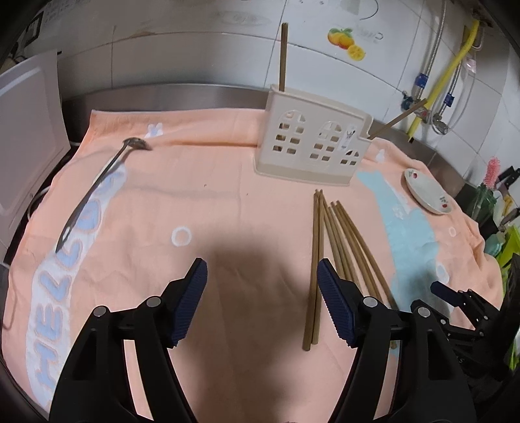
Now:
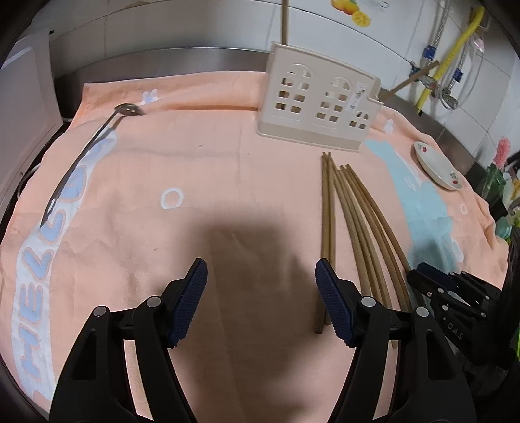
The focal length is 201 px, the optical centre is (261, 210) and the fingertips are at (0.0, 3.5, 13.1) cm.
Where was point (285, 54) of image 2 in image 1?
[282, 100]
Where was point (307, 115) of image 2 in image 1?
[301, 155]
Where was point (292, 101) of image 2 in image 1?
[287, 144]
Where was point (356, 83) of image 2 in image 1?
[347, 125]
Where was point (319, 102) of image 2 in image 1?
[312, 144]
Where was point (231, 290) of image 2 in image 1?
[234, 315]
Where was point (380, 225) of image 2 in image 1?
[365, 257]
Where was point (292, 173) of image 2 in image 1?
[287, 212]
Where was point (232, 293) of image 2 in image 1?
[234, 318]
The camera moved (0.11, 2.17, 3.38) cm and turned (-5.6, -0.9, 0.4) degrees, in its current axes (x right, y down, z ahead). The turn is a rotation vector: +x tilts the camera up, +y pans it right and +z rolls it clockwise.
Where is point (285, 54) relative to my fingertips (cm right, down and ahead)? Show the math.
Match in image 1: (282, 100)
Lens distortion: too large to triangulate
Estimated depth ≈ 19.3 cm
Right of the camera ≈ 3.0 cm
Down from the camera ≈ -19.4 cm
From the fingertips = (right, down, depth) - fingertips = (3.0, -19.4, 19.3) - (0.0, 3.5, 13.1) = (3.0, -22.9, 6.2) cm
If I closed now, would that point be between the fingertips? no
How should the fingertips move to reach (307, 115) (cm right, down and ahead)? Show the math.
Match in image 1: (301, 155)
Lens distortion: too large to triangulate
Estimated depth ≈ 26.4 cm
Right of the camera ≈ 6.6 cm
Down from the camera ≈ -13.9 cm
From the fingertips = (right, down, depth) - fingertips = (6.6, -13.9, 26.4) - (0.0, 3.5, 13.1) = (6.6, -17.4, 13.3) cm
If I closed now, would that point be between the fingertips? no
